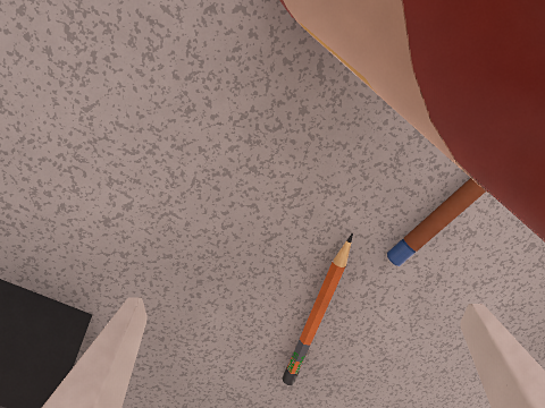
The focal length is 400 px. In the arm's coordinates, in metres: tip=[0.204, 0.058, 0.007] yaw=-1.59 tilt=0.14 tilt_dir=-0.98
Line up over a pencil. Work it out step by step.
Pencil: pixel (317, 313)
Where the gripper would land: (282, 214)
Gap right in the image ≈ 0.018 m
Gap up in the image ≈ -0.056 m
Image right, in the arm's axes = (cos(yaw), sin(yaw)) = (cos(-1.59), sin(-1.59)) = (-0.019, -1.000)
Image up, in the arm's axes = (-sin(yaw), cos(yaw)) = (1.000, -0.019)
Move = gap right × image right + gap up × image up = 0.018 × (-0.019, -1.000) + (-0.056) × (1.000, -0.019) = (-0.056, -0.017) m
Target = tip + move = (0.204, 0.058) + (-0.056, -0.017) = (0.148, 0.041) m
Distance to move = √((-0.056)² + (-0.017)²) = 0.059 m
Lined up before the move (within 0.02 m)? 0.059 ≥ 0.02, so no
